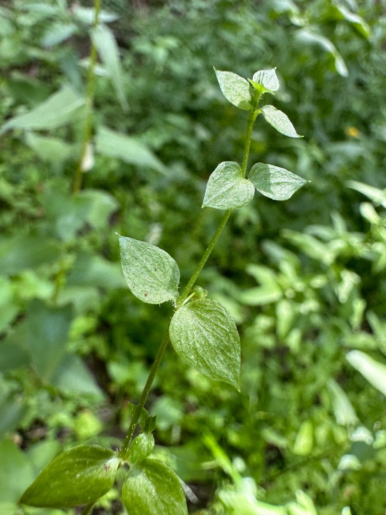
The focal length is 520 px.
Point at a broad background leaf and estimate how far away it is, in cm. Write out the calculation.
Location: (110, 59)
Edge pixels: (99, 25), (127, 110)
Size in pixels = √((127 - 99)² + (110 - 25)²) = 89 px
True size ≈ 4.6 cm
Depth = focal length · true size / size in pixels = 520 · 4.6 / 89 = 26.9 cm
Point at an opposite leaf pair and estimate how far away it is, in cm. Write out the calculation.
Location: (190, 319)
Edge pixels: (120, 236), (237, 387)
Size in pixels = √((237 - 120)² + (387 - 236)²) = 191 px
True size ≈ 4.5 cm
Depth = focal length · true size / size in pixels = 520 · 4.5 / 191 = 12.3 cm
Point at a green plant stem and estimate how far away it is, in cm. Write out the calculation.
Location: (180, 299)
Edge pixels: (122, 457), (257, 111)
Size in pixels = √((257 - 122)² + (457 - 111)²) = 371 px
True size ≈ 8.7 cm
Depth = focal length · true size / size in pixels = 520 · 8.7 / 371 = 12.2 cm
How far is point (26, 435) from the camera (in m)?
0.38
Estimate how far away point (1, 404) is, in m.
0.28
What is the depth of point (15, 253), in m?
0.28
